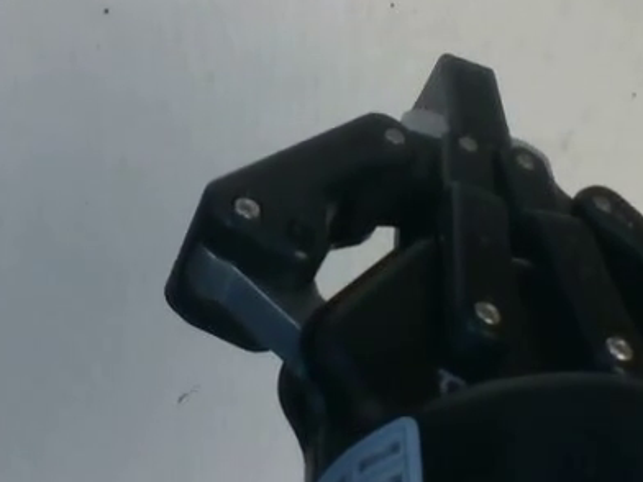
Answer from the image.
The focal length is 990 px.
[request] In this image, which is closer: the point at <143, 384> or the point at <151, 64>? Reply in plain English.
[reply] The nearer one is the point at <151, 64>.
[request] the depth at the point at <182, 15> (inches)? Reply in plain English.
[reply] I'd estimate 18.1 inches.
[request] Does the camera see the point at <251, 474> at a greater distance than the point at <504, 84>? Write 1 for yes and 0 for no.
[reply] 1
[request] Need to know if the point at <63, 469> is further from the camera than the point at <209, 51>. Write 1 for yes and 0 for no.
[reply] 1
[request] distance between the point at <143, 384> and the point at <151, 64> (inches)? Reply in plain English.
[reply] Just about 7.3 inches.
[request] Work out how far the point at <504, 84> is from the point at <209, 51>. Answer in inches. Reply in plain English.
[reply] Around 5.5 inches, point to point.
